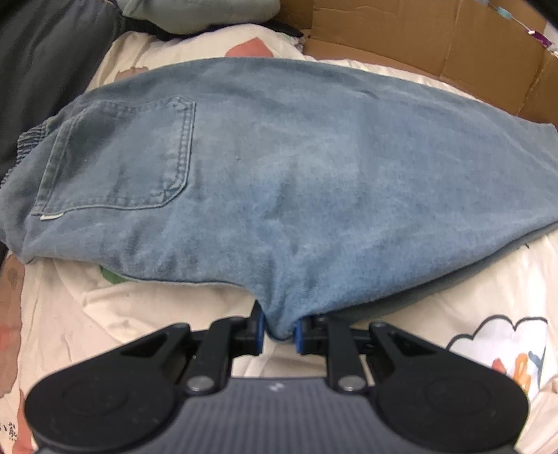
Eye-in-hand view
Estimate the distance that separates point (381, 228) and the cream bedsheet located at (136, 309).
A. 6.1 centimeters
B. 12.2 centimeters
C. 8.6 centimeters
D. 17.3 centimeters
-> D
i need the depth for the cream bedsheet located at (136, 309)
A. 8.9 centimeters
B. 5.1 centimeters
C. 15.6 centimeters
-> C
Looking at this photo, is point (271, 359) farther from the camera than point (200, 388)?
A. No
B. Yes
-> B
